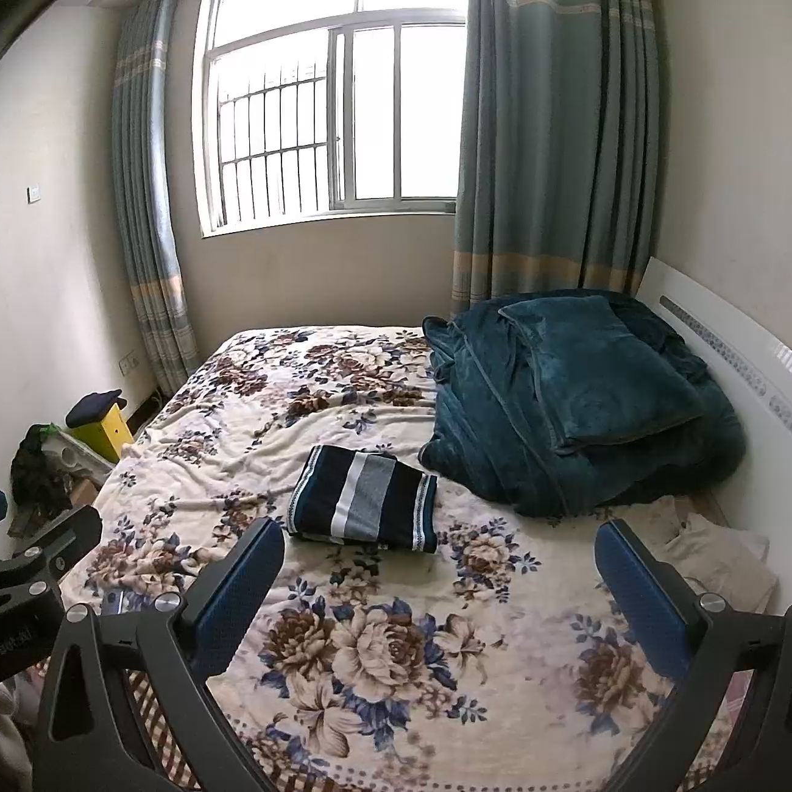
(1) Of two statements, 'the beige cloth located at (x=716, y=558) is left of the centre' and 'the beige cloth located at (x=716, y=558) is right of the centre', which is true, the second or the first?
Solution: The second.
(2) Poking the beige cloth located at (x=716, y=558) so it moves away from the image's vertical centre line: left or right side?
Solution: Left.
